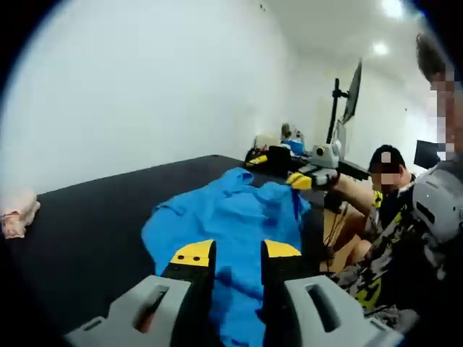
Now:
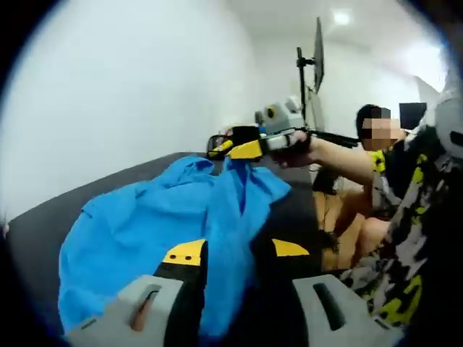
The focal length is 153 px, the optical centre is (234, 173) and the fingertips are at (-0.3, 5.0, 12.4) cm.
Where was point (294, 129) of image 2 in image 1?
[333, 169]
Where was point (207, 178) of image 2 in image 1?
[251, 189]
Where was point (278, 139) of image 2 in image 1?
[324, 178]
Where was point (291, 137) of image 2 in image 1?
[329, 175]
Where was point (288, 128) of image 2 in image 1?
[329, 167]
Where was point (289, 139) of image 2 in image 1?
[328, 177]
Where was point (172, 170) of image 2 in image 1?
[228, 179]
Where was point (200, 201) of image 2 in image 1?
[256, 209]
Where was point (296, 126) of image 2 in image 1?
[334, 166]
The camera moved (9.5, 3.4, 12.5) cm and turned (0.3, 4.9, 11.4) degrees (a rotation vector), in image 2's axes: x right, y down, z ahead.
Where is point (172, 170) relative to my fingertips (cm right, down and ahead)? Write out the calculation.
In image 1: (228, 179)
Lens distortion: too large to triangulate
Depth by eye ≈ 34.1 cm
Right of the camera ≈ -14.7 cm
Down from the camera ≈ -0.9 cm
From the fingertips = (right, down, depth) − fingertips = (-14.7, -0.9, 34.1) − (-0.3, 5.0, 12.4) = (-14.4, -5.9, 21.7) cm
Between the fingers? no
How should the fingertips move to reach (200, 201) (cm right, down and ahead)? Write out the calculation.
In image 1: (256, 209)
Lens distortion: small
Without the rotation = (256, 209) rotated by (-0.3, -4.9, -11.4) degrees = (250, 206)
Parallax in x = 250 − 200 = 50 px
Pixels from centre = 250 − 234 = 16 px
Depth = (focal length × move right − pixels from centre × move ahead) ÷ parallax = (153 × 9.5 − 16 × 12.5) ÷ 50 = (1453.5 − 200) ÷ 50 = 1253.5 ÷ 50 = 25.1 cm
Right of the camera = (x − centre x) × depth ÷ focal length = (200 − 234) × 25.1 ÷ 153 = -5.6 cm
Down from the camera = (y − centre y) × depth ÷ focal length = (201 − 173) × 25.1 ÷ 153 = 4.6 cm
From the fingertips = (right, down, depth) − fingertips = (-5.6, 4.6, 25.1) − (-0.3, 5.0, 12.4) = (-5.3, -0.4, 12.7) cm
Between the fingers? no
